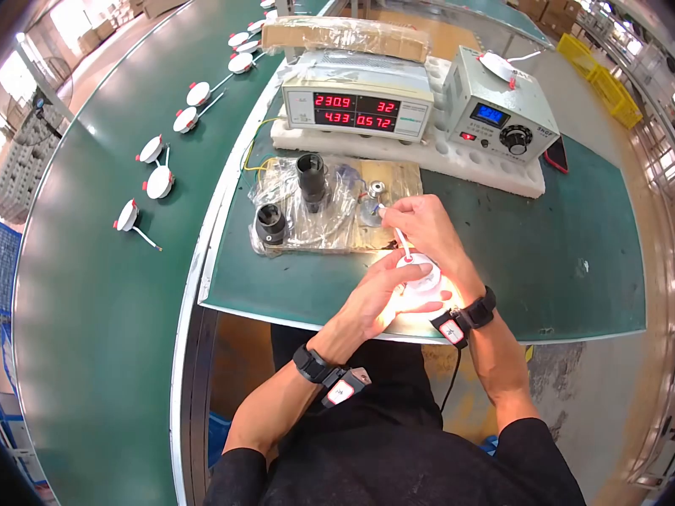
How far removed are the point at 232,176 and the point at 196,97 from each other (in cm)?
32.9

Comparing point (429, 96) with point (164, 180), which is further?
point (164, 180)

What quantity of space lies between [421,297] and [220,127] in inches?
22.18

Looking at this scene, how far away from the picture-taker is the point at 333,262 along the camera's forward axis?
408 millimetres

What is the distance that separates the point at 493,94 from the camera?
296mm

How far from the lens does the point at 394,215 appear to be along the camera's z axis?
14.05 inches

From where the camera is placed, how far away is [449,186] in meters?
0.435

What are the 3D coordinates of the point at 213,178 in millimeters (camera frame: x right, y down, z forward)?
(-256, -151, 473)

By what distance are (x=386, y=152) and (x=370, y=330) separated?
29.6cm

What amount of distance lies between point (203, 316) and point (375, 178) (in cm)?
40.3

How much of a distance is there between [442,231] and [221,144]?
0.487m

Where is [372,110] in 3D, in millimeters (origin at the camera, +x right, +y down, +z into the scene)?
(48, -205, 329)

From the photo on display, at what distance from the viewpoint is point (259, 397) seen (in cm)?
28.8

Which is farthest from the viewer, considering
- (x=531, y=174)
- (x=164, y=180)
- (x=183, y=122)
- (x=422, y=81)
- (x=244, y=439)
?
(x=183, y=122)

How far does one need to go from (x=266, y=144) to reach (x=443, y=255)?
1.258ft

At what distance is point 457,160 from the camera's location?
1.314 ft

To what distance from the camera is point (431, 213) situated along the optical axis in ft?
1.053

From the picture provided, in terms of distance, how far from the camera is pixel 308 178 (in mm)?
344

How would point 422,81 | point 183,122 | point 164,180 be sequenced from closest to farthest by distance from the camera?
point 422,81 < point 164,180 < point 183,122

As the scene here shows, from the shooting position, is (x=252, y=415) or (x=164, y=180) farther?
(x=164, y=180)

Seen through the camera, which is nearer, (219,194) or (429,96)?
(429,96)

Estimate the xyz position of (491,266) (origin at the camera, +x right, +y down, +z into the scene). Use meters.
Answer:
(0.267, 0.024, 0.394)

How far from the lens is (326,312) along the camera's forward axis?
387mm
